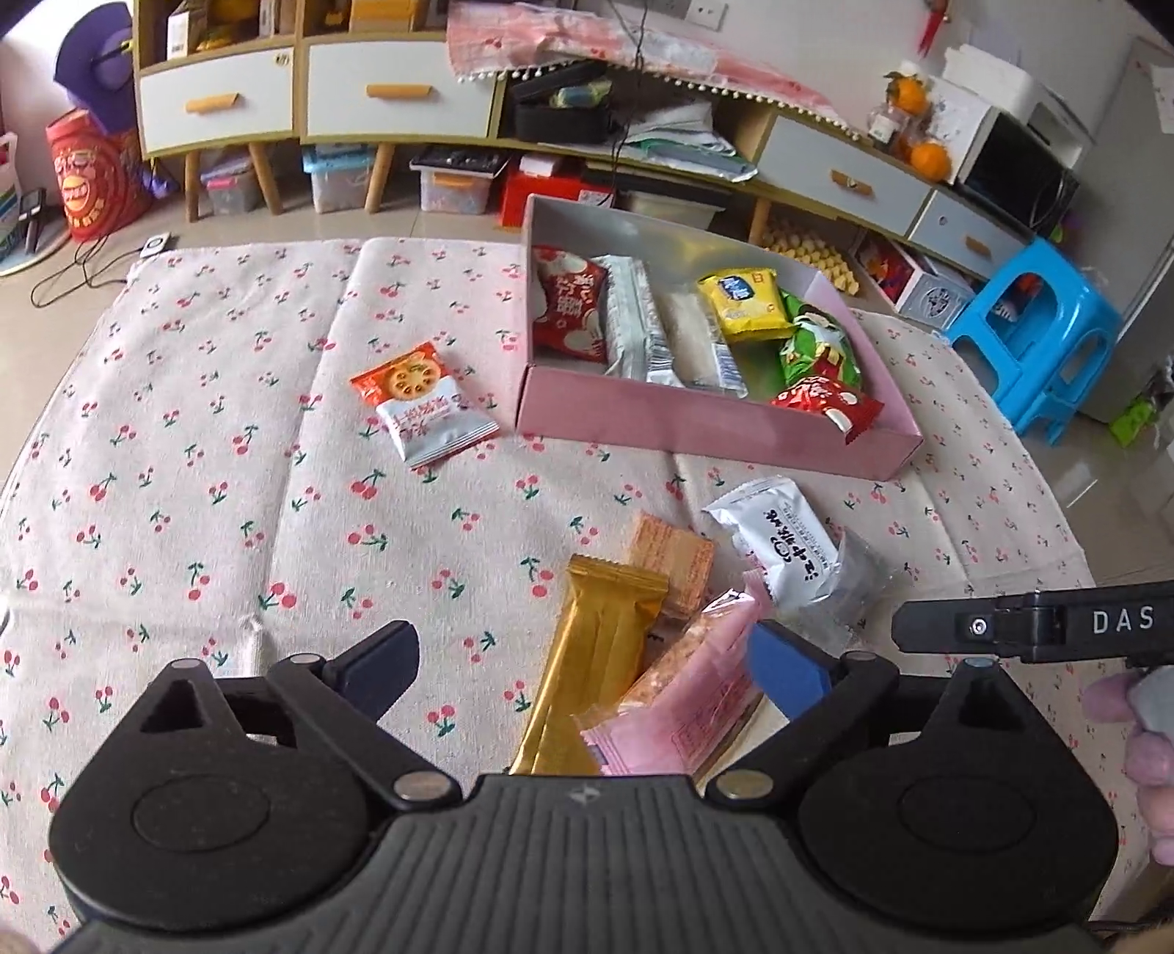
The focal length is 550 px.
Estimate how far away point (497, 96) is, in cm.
79.3
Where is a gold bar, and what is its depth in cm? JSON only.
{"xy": [595, 661], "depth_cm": 19.1}
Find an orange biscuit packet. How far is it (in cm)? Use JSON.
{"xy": [423, 404], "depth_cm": 25.9}
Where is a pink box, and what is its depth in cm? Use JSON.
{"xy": [705, 434], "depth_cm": 28.0}
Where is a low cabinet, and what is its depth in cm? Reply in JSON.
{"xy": [367, 103], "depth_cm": 75.8}
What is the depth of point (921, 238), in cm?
108.2
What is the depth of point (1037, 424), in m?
1.092
